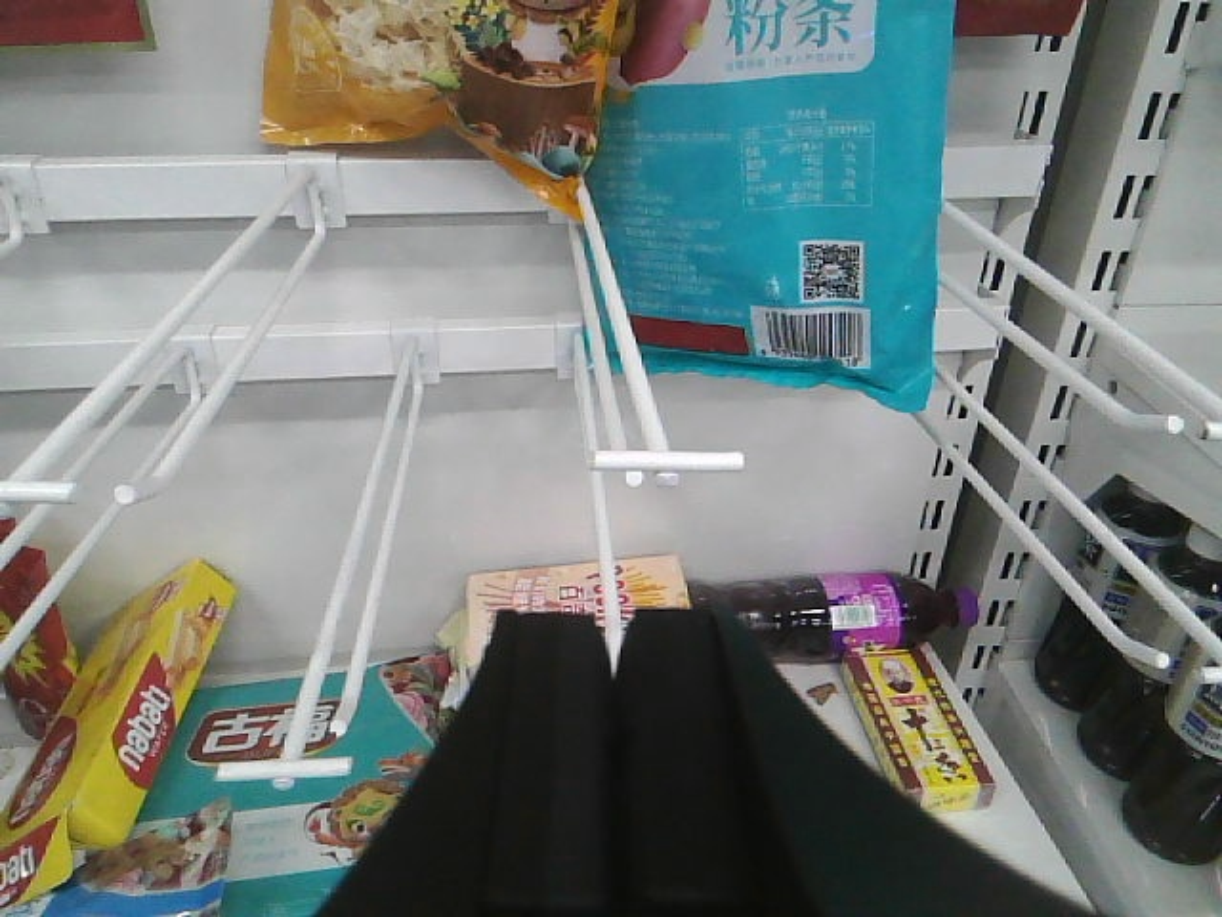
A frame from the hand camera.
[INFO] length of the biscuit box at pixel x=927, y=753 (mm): 118
